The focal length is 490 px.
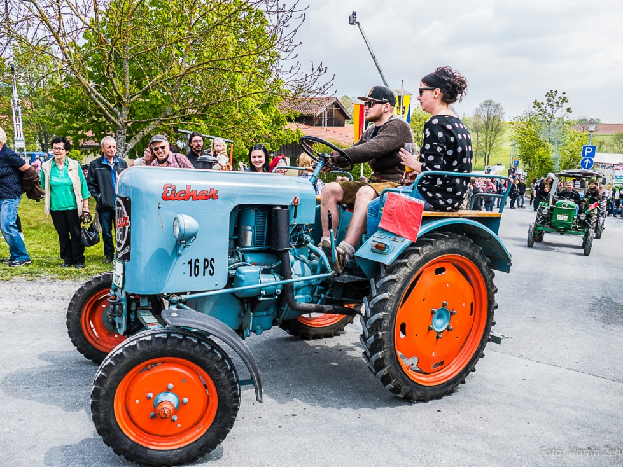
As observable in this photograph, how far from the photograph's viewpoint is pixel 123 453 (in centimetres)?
231

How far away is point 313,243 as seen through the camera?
3.55 meters

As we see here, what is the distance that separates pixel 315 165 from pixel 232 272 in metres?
1.14

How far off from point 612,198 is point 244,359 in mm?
26395

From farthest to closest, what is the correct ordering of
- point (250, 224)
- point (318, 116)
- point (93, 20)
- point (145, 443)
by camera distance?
point (318, 116) > point (93, 20) > point (250, 224) > point (145, 443)

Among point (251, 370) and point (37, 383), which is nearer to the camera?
point (251, 370)

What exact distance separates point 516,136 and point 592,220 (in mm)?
35450

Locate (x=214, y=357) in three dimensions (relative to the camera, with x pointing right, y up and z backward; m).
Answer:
(-0.48, -0.62, -2.45)

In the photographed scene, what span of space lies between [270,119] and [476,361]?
34.9 feet

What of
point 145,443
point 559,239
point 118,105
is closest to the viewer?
point 145,443

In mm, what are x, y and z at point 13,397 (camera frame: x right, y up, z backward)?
(-1863, -1027, -3033)

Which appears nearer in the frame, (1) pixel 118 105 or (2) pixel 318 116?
(1) pixel 118 105

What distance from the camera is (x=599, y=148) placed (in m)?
63.3

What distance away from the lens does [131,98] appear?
9.35m

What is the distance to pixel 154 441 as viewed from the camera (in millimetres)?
2413

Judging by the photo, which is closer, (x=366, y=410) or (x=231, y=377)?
(x=231, y=377)

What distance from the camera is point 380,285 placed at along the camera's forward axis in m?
3.09

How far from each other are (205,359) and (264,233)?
945mm

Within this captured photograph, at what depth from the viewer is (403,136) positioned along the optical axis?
146 inches

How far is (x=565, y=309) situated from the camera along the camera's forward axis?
19.5 feet

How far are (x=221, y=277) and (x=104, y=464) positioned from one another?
1102 millimetres

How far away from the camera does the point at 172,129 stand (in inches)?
456

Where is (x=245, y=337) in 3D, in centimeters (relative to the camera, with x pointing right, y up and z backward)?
(-43, -68, -321)
